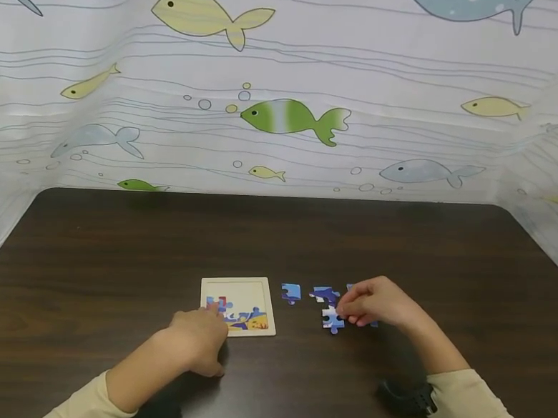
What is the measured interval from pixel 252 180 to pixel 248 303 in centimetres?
26.3

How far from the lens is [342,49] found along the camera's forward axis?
461mm

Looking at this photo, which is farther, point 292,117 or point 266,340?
point 292,117

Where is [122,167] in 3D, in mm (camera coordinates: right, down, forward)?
(-300, -89, 606)

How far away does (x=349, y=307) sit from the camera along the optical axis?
1.627 feet

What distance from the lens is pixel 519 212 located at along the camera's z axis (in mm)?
769

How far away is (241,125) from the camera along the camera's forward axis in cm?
55.5

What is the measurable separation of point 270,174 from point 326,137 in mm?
126

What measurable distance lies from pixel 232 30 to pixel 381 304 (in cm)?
43.9

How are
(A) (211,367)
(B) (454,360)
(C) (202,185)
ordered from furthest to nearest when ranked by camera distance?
(C) (202,185) > (B) (454,360) > (A) (211,367)

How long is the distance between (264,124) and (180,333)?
0.39 meters

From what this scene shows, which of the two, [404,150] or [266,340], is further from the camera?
[404,150]

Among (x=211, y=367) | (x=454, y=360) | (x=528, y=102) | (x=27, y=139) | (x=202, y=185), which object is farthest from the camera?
(x=202, y=185)

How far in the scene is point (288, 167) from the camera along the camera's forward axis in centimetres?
62.0

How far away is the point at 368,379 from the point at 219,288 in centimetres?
25.1

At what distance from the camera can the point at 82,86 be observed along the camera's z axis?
417 millimetres

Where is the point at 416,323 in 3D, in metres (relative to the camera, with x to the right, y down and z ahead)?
(0.165, 0.156, 0.428)

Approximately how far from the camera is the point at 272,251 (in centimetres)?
61.0

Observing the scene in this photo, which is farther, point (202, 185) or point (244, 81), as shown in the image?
point (202, 185)

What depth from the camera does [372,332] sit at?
51.7 cm

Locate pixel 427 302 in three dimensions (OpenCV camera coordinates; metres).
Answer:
(0.256, 0.183, 0.617)

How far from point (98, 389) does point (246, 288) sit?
26.9 cm

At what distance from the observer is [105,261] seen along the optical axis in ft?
1.73
